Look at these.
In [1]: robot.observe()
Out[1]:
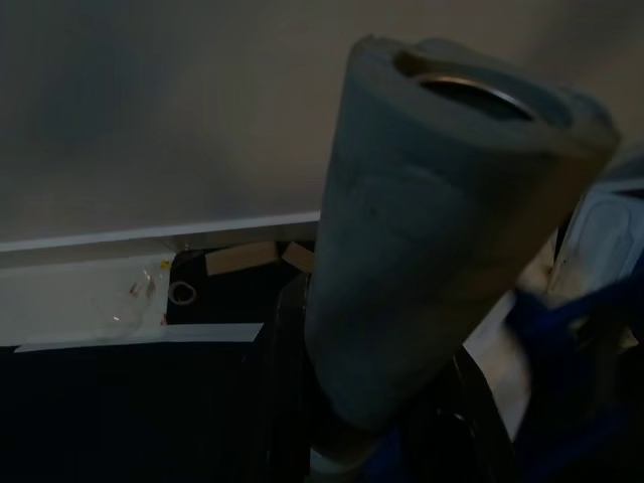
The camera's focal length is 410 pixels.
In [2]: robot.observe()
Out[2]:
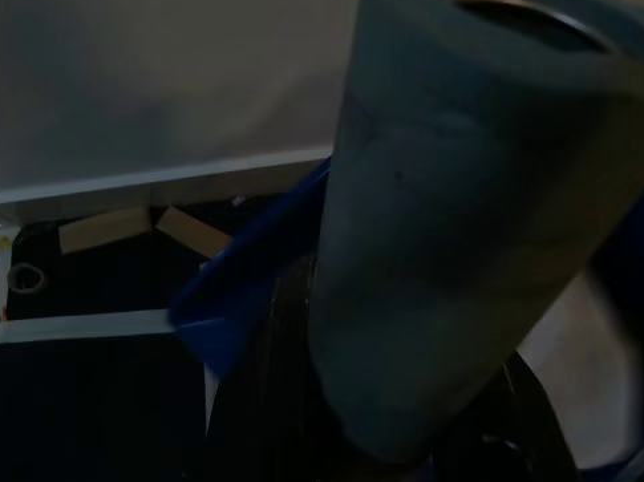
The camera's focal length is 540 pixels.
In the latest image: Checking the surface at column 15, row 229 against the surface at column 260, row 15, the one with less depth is the surface at column 260, row 15.
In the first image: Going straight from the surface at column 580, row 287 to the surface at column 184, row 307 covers 58.7 cm.
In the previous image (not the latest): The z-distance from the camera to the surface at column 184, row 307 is 63.6 cm.
